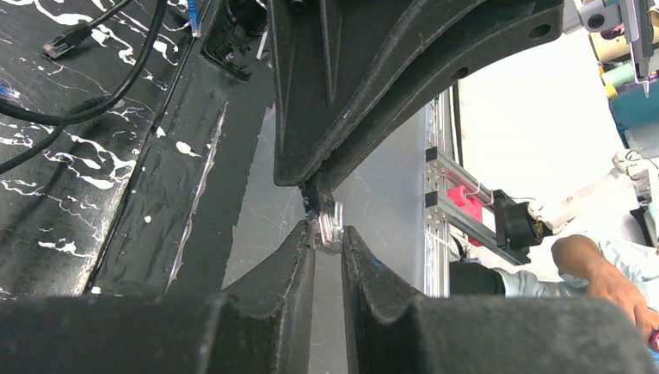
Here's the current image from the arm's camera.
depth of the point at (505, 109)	2451 millimetres
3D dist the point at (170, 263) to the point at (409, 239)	431 millimetres
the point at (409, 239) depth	678 millimetres
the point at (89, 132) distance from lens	353 millimetres
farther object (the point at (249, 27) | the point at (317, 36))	the point at (249, 27)
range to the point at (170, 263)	374 millimetres
